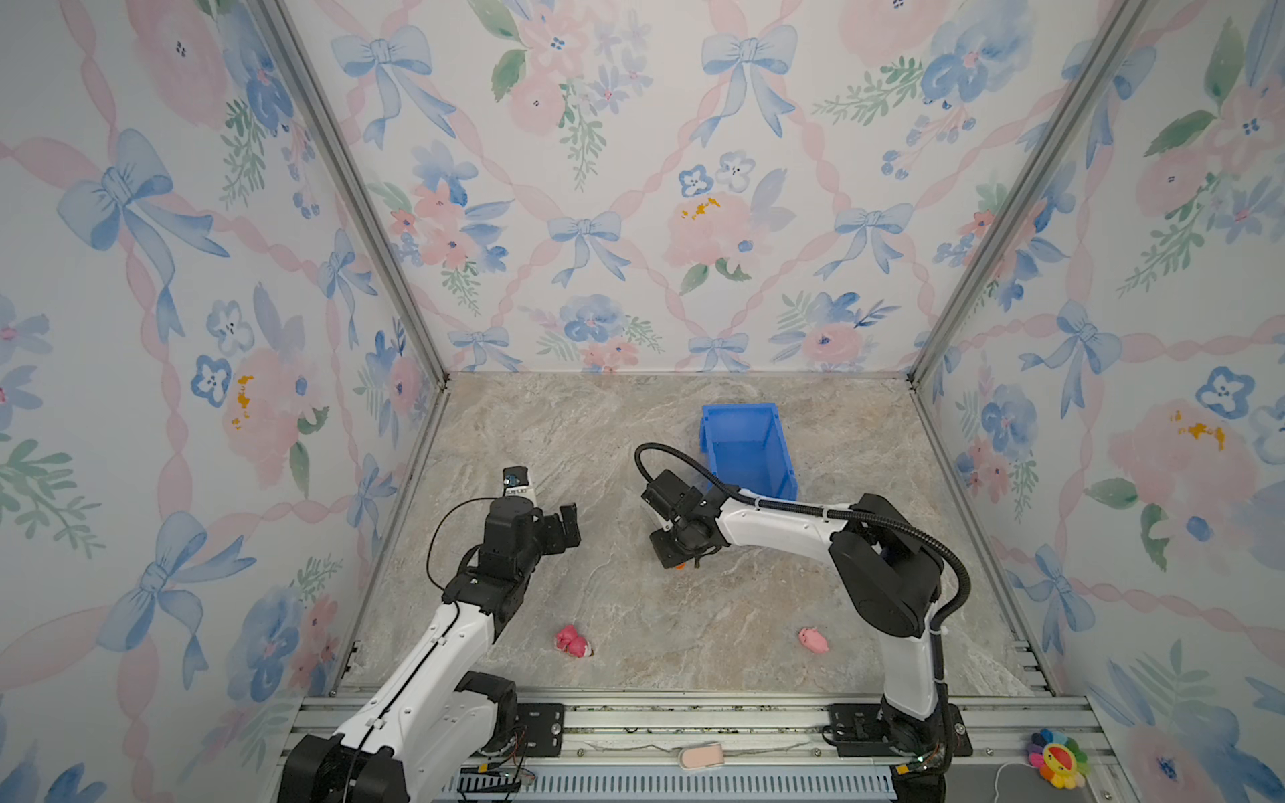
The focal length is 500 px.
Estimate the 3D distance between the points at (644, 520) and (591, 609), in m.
0.195
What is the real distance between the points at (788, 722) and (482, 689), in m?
0.465
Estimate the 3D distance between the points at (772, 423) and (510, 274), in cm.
62.5
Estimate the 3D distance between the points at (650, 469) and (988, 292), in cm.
77.5
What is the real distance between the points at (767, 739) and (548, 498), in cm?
56.7
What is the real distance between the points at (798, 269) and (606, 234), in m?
0.403
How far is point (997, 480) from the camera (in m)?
0.986
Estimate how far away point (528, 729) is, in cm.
75.5
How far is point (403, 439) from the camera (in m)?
1.111
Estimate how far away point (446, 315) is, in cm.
112.3
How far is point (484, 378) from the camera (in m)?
1.224
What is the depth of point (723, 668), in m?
0.817
